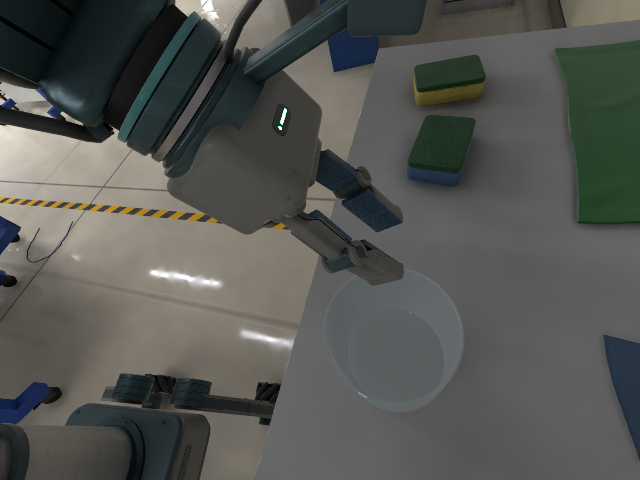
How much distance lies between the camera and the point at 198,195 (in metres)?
0.139

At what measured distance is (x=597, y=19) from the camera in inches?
47.95

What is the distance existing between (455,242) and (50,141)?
323.9 centimetres

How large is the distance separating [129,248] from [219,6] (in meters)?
3.000

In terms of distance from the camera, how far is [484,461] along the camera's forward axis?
237 mm

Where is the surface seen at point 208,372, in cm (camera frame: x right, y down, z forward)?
(-41.3, 49.1, 111.6)

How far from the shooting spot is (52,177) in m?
2.129

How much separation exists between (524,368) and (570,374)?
0.110 feet

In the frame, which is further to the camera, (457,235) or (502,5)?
(502,5)

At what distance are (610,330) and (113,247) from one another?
6.222ft

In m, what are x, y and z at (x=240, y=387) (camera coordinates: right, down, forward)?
(-0.280, 0.519, 1.060)

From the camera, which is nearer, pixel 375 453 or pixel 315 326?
pixel 375 453

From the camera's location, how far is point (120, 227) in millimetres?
1669

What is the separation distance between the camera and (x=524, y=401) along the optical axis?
0.823ft

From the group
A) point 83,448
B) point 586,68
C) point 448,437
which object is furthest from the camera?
point 83,448

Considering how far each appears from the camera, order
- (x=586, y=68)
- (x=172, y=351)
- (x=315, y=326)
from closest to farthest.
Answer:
(x=315, y=326) → (x=586, y=68) → (x=172, y=351)

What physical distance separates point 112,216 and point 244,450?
1474mm

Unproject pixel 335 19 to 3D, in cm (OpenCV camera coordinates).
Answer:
(0.5, -7.3, 10.0)

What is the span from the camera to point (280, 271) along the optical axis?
1.274m

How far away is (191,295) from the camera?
1316 millimetres

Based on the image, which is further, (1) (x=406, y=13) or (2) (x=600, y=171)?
(2) (x=600, y=171)

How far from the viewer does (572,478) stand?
0.221m

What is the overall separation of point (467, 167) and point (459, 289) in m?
0.172
